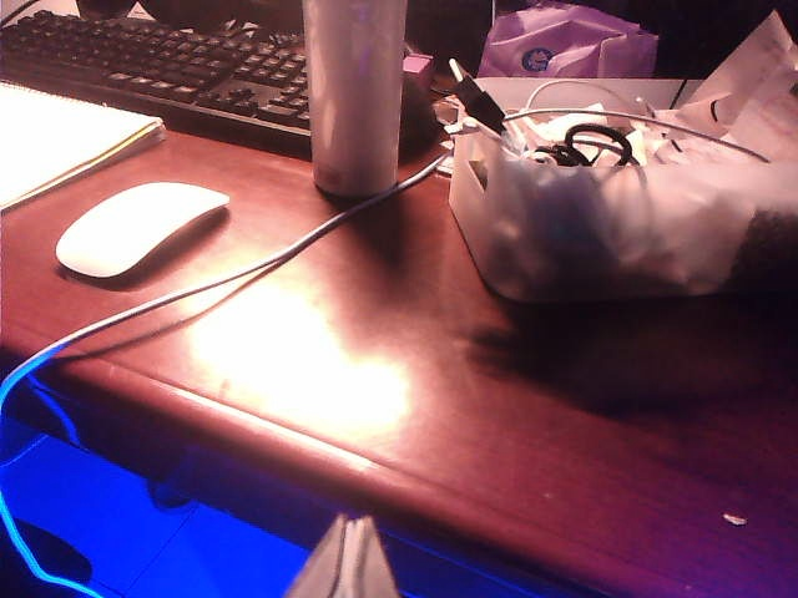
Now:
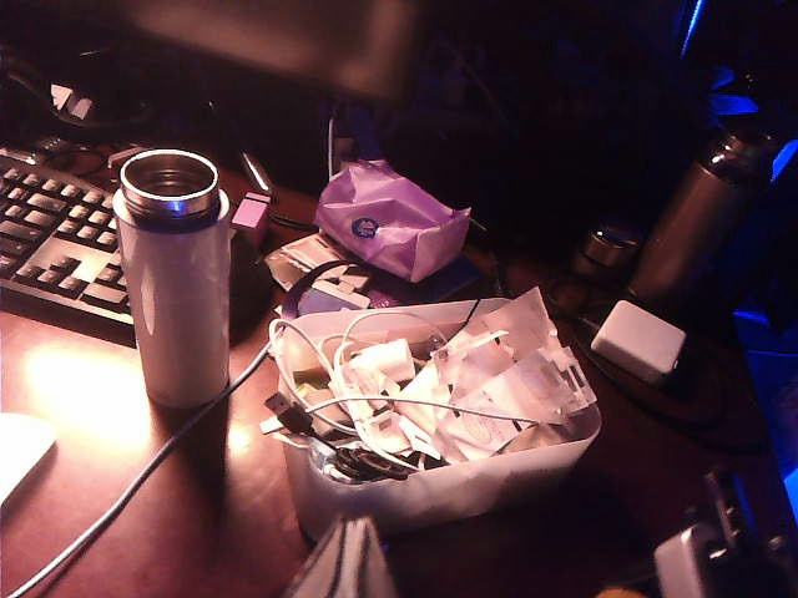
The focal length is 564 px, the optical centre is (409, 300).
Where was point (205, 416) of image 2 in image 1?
[376, 203]
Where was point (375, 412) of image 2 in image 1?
hidden
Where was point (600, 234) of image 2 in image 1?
out of view
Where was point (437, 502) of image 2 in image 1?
[659, 241]
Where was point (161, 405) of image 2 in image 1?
[330, 193]
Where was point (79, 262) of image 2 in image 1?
[253, 93]
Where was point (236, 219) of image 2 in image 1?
[402, 66]
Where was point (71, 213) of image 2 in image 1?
[247, 60]
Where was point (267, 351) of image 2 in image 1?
[435, 167]
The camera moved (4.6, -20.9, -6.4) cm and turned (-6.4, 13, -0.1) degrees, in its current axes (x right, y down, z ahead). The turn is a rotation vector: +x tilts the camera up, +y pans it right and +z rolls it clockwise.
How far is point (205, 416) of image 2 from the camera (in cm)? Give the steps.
Same point in image 1: (376, 203)
Lens distortion: small
Without the rotation = (376, 203) rotated by (6.4, -13, 0.1) degrees = (241, 131)
Disparity in y = 131 − 416 = -285 px
Pixels from centre = 131 − 300 = -169 px
Depth = (focal length × move down − pixels from centre × move ahead) / disparity = (564 × (-20.9) − (-169) × (-6.4)) / (-285) = (-11787.6 − 1081.6) / (-285) = -12869.2 / (-285) = 45.2 cm
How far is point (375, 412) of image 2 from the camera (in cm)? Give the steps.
Same point in image 1: hidden, so can't triangulate
Depth ≈ 41.7 cm
